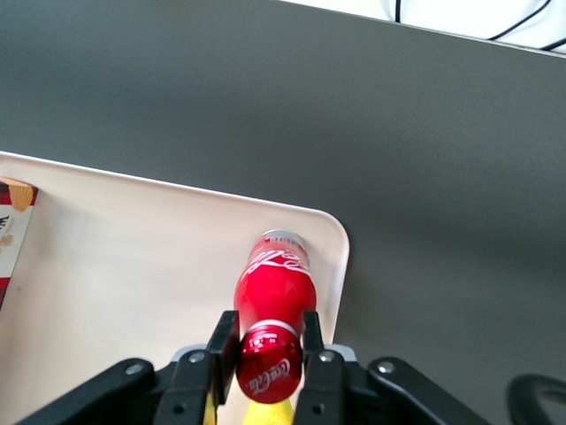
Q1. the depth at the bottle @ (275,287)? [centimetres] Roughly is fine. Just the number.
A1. 18

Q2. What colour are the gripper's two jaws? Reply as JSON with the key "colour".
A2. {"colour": "black"}

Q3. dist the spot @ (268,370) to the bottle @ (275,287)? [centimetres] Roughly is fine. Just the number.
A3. 5

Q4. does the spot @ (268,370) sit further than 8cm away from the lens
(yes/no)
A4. yes

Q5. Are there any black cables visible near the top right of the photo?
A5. Yes, black cables are visible there.

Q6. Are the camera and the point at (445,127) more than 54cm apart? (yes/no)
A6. no

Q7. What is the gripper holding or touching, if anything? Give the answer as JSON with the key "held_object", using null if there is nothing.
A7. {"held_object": "red Coca-Cola bottle"}

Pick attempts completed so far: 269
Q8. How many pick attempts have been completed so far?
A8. So far, 269 pick attempts have been completed.

